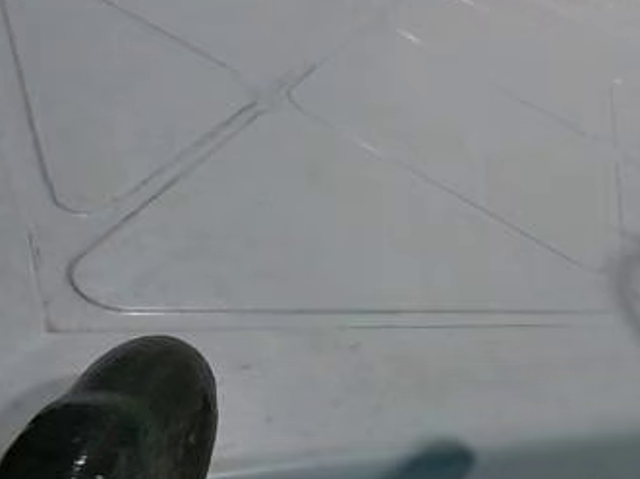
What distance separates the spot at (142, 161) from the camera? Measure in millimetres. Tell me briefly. 179 mm from the camera.
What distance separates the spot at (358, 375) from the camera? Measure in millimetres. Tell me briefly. 143 mm from the camera.
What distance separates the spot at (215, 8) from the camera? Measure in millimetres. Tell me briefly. 275 mm from the camera.
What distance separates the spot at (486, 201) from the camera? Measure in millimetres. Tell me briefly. 222 mm from the camera.
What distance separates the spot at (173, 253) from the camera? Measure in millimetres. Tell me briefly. 155 mm from the camera.
